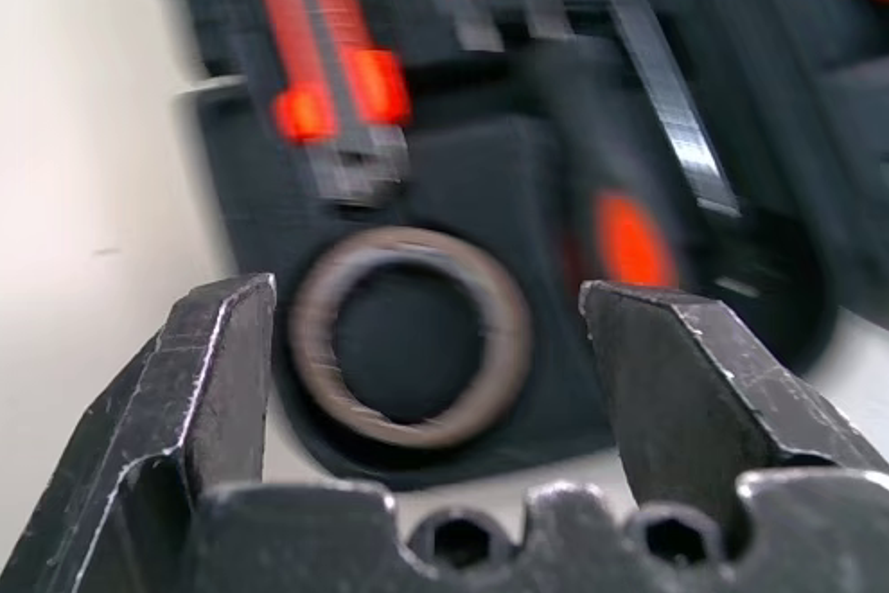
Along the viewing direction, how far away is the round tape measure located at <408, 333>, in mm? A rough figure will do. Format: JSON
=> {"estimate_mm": 164}
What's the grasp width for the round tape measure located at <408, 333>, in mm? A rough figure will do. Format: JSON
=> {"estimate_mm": 55}
